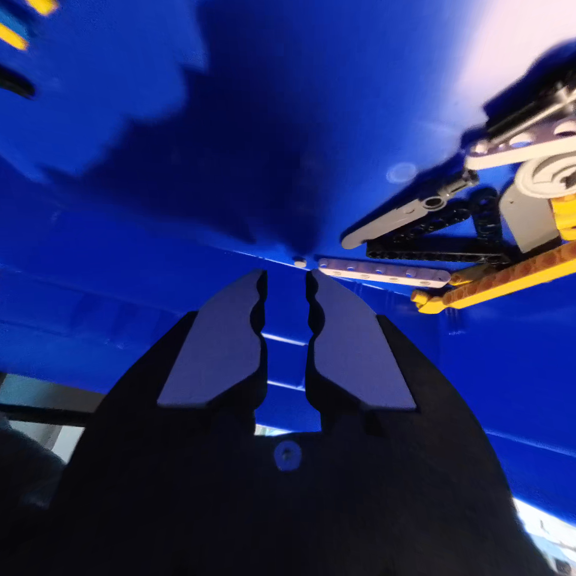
Point column 211, row 163 has a depth from the camera of 95 millimeters.
The vector from point column 423, row 300 to point column 122, row 350 has a length of 182 millimeters.
The camera sees point column 13, row 528 at a depth of 160 millimeters.
Point column 122, row 350 sits 137 millimeters from the camera.
The image puts point column 193, row 375 at a depth of 70 millimeters.
Ranking point column 206, row 439 and point column 288, row 409 by depth, the farther comes out as point column 288, row 409.
